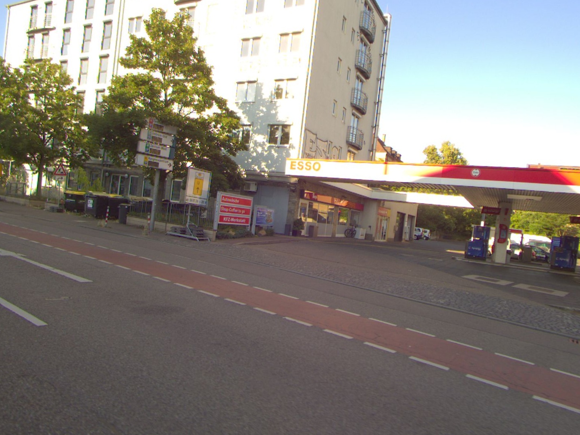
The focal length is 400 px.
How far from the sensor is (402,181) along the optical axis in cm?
1938

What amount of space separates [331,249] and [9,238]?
13689 mm

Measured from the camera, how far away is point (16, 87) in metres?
26.8

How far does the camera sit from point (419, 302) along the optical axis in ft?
32.8

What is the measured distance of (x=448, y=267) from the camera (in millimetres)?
18179

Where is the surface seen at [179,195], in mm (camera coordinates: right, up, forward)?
(-8016, 1546, 29211)

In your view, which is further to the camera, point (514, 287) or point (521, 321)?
point (514, 287)

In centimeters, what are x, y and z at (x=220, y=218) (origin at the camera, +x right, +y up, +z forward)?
(-323, -5, 1869)

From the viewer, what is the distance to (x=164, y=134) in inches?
843

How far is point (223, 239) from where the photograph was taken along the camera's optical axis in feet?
60.9

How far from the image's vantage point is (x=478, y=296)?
10.9 meters

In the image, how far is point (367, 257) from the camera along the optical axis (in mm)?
19058

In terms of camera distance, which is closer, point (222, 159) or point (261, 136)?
point (222, 159)

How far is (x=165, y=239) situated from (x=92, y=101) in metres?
23.1

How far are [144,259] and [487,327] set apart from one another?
28.2 feet

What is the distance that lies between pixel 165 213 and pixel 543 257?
108 ft

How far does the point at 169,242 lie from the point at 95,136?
653 cm

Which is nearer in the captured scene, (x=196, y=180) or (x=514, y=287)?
(x=514, y=287)

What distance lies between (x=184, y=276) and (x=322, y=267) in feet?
18.7

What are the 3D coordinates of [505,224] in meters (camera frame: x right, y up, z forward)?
(12.50, -0.40, 22.76)

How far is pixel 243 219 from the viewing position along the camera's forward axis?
66.4 feet

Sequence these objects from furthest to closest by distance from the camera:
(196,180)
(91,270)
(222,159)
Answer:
(222,159)
(196,180)
(91,270)

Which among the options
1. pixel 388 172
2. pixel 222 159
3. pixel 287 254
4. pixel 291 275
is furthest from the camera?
pixel 222 159
